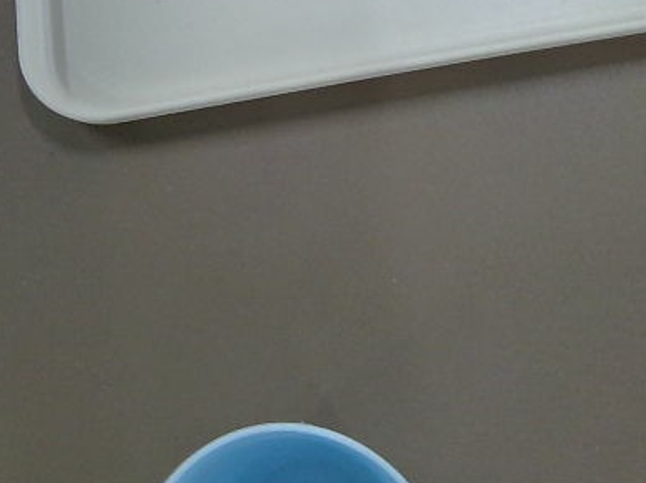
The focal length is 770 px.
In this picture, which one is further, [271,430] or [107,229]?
[107,229]

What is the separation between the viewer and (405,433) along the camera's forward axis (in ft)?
0.884

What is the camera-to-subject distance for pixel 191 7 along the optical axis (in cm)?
30.0

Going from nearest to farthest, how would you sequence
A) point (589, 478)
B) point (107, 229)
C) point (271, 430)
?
point (271, 430) → point (589, 478) → point (107, 229)

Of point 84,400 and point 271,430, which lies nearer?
point 271,430

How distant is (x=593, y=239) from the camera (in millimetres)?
278

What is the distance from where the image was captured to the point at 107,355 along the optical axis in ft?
0.914

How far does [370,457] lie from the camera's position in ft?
0.619

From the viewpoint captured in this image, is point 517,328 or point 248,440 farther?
point 517,328

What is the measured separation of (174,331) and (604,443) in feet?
0.489

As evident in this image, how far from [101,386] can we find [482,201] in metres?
0.152

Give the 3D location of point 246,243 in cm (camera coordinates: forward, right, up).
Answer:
(28.4, -2.8, -0.1)

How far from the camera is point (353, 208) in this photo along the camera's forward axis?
284mm

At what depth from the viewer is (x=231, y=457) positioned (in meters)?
0.203

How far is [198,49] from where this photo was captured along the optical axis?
11.68 inches

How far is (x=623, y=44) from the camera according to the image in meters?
0.290

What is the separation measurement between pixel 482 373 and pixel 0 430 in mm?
171

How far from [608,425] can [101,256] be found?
185 millimetres

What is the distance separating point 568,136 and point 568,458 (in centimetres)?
11.1

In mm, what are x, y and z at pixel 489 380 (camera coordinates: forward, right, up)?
(271, 56, -46)

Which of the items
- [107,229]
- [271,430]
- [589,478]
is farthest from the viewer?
[107,229]

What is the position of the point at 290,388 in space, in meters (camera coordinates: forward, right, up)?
(0.274, -0.012, -0.051)

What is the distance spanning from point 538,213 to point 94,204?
0.534 ft
